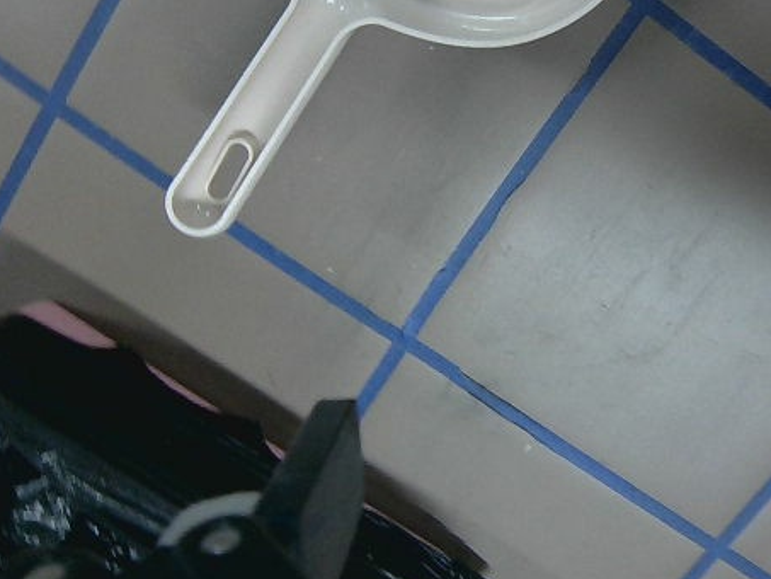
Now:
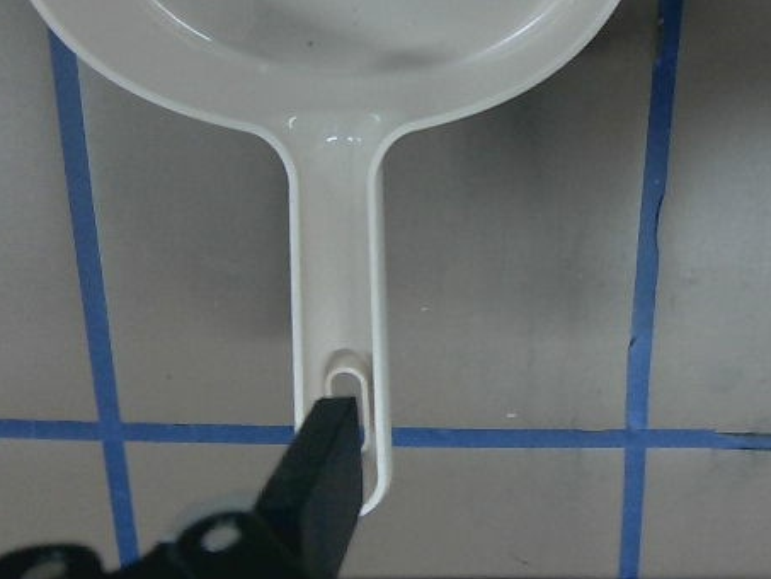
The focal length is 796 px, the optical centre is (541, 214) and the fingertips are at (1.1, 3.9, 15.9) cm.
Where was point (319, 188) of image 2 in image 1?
[302, 24]
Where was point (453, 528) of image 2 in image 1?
[240, 324]
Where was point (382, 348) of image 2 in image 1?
[272, 149]
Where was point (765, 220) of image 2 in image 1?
[575, 242]
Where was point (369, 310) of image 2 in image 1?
[281, 119]
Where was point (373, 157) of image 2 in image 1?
[347, 26]
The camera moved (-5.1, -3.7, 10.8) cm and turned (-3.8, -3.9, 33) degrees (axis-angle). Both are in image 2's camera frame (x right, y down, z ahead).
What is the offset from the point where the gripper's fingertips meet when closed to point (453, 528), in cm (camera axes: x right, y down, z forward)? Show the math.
Same point in image 1: (240, 324)
Lens distortion: small
Without the rotation = (240, 324) rotated by (3.8, 3.9, -33) degrees = (391, 398)
Parallax in y = 398 − 528 = -130 px
Pixels from centre = 398 − 214 = 184 px
Depth = (focal length × move down − pixels from centre × move ahead) / parallax = (796 × (-3.7) − 184 × 10.8) / (-130) = (-2945.2 − 1987.2) / (-130) = -4932.4 / (-130) = 37.9 cm
Right of the camera = (x − centre x) × depth / focal length = (453 − 541) × 37.9 / 796 = -4.2 cm
Down from the camera = (y − centre y) × depth / focal length = (528 − 214) × 37.9 / 796 = 15.0 cm
Offset = (right, down, depth) − fingertips = (-4.2, 15.0, 37.9) − (1.1, 3.9, 15.9) = (-5.3, 11.1, 22.0) cm
Between the fingers? no
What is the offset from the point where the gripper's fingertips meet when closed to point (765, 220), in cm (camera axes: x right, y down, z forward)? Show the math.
Same point in image 1: (575, 242)
Lens distortion: small
Without the rotation = (575, 242) rotated by (3.8, 3.9, -33) degrees = (622, 154)
Parallax in x = 622 − 765 = -143 px
Pixels from centre = 622 − 541 = 81 px
Depth = (focal length × move right − pixels from centre × move ahead) / parallax = (796 × (-5.1) − 81 × 10.8) / (-143) = (-4059.6 − 874.8) / (-143) = -4934.4 / (-143) = 34.5 cm
Right of the camera = (x − centre x) × depth / focal length = (765 − 541) × 34.5 / 796 = 9.7 cm
Down from the camera = (y − centre y) × depth / focal length = (220 − 214) × 34.5 / 796 = 0.3 cm
Offset = (right, down, depth) − fingertips = (9.7, 0.3, 34.5) − (1.1, 3.9, 15.9) = (8.6, -3.6, 18.6) cm
Between the fingers? no
